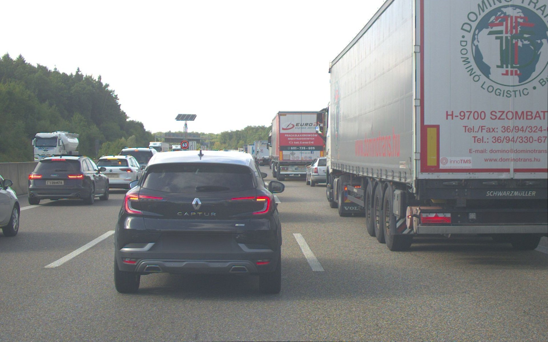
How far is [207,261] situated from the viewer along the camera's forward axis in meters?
9.84

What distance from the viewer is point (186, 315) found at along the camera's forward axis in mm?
9355

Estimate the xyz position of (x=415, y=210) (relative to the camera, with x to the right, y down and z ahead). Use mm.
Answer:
(2105, 628, 14309)

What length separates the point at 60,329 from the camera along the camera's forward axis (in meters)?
8.50

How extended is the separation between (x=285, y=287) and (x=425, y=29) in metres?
4.16

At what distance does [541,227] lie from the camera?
511 inches

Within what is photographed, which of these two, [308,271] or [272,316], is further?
[308,271]

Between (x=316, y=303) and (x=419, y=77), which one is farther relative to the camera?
(x=419, y=77)

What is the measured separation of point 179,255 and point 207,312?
0.73 m

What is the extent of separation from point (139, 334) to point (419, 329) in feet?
8.08

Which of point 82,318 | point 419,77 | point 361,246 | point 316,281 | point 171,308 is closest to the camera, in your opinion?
point 82,318

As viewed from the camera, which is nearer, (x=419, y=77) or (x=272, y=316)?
(x=272, y=316)

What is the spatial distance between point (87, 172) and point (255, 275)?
18.8 m

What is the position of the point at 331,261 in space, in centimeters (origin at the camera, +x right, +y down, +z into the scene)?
(85, 134, 1402)

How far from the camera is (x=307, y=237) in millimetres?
18072

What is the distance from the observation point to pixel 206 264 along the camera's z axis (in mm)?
9869

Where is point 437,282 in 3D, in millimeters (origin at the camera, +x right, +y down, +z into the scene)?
(2057, 1427, 12179)

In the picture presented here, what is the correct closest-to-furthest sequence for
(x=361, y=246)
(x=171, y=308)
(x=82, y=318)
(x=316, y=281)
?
(x=82, y=318)
(x=171, y=308)
(x=316, y=281)
(x=361, y=246)

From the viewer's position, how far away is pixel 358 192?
2324 centimetres

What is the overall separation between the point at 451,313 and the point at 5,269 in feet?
20.1

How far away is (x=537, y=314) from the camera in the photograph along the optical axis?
9.41 metres

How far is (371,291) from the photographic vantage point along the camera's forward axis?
433 inches

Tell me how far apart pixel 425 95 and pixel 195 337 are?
18.2 ft
